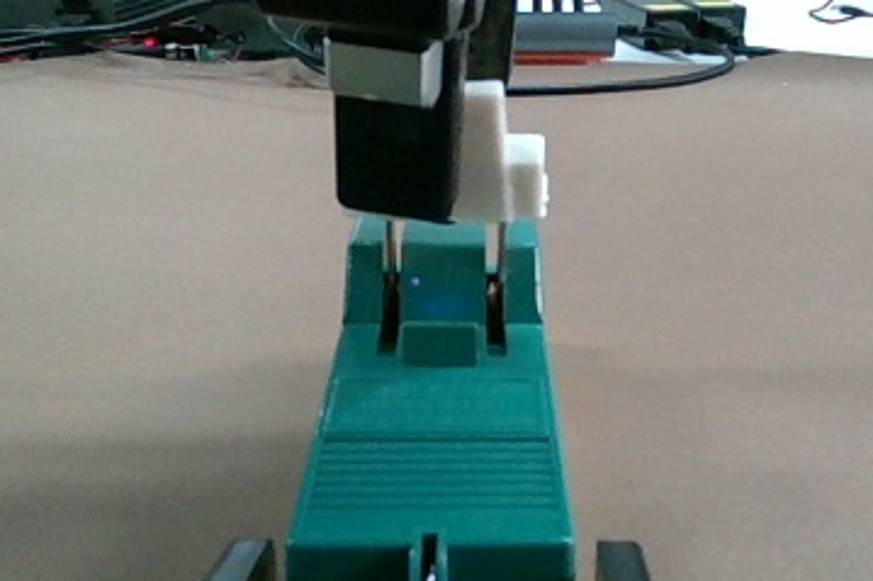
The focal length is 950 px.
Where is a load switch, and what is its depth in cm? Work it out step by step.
Pixel: (429, 470)
Endpoints: (307, 458), (562, 458)
Span in pixels = 562 - 307 = 255 px
Actual span ≈ 4.3 cm
Depth = focal length × actual span / span in pixels = 950 × 4.3 / 255 = 16.0 cm
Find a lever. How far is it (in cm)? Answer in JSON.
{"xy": [509, 161], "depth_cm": 19.5}
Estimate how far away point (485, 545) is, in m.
0.140
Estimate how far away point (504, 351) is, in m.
0.192
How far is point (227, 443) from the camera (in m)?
0.217
